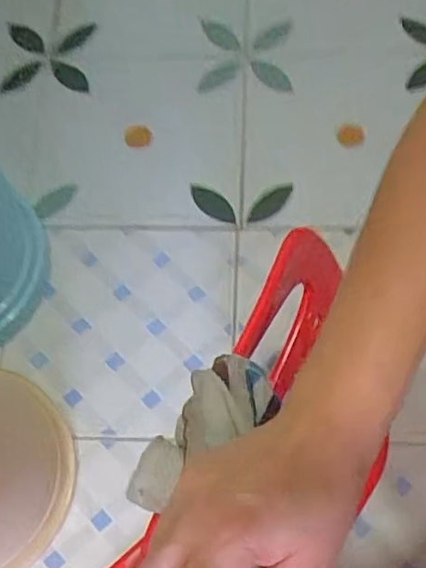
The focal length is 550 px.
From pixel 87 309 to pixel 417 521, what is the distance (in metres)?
0.487

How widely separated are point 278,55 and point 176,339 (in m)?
0.497

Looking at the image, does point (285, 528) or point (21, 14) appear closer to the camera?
point (285, 528)

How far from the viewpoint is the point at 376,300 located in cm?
28.8

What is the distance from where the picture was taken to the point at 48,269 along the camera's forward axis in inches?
30.24

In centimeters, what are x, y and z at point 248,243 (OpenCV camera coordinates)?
(4.8, -4.3, 79.0)

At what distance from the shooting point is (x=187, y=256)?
0.775 meters

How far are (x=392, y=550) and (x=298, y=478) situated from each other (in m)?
0.394

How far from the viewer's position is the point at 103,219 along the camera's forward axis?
2.714ft

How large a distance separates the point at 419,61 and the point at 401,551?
0.709m

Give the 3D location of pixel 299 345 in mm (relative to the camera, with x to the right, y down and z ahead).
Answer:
(77, 59, 502)

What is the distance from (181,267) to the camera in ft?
2.508

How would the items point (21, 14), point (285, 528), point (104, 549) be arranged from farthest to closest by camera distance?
point (21, 14)
point (104, 549)
point (285, 528)

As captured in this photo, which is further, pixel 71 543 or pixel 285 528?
pixel 71 543

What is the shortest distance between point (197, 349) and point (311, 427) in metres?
0.458

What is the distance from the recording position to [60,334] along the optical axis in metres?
0.733

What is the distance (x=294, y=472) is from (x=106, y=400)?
18.80 inches

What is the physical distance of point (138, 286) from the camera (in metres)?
0.757

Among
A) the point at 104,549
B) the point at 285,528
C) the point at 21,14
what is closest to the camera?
the point at 285,528

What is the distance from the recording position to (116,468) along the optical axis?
2.061 feet

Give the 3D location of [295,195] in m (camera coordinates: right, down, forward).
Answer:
(0.112, -0.105, 0.818)

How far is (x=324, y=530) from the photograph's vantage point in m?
0.237
